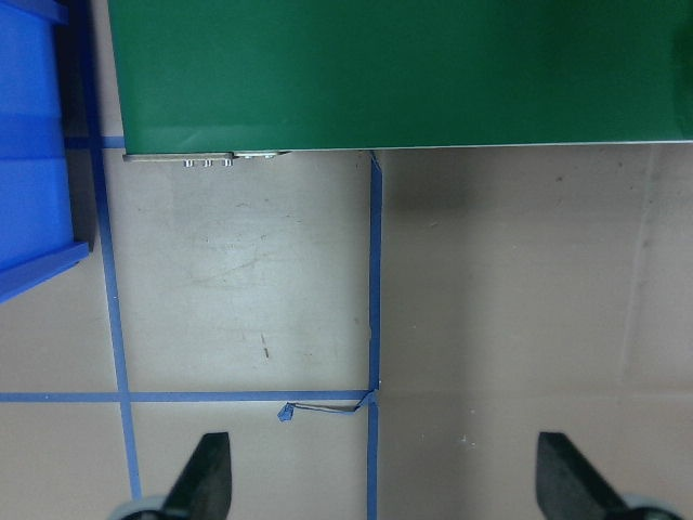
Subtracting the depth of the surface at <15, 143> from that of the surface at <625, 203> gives 9.0 centimeters.
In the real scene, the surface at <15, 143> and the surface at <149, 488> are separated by 34.9 centimeters, point to point.
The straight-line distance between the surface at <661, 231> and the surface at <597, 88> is 17.4 centimeters.
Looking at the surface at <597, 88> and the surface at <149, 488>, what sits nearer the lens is the surface at <597, 88>.
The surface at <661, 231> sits 45.2 centimeters from the camera.
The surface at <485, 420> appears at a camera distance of 49.3 centimeters.
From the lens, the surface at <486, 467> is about 50.6 centimeters away.
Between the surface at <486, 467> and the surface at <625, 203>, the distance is 28.7 centimeters.
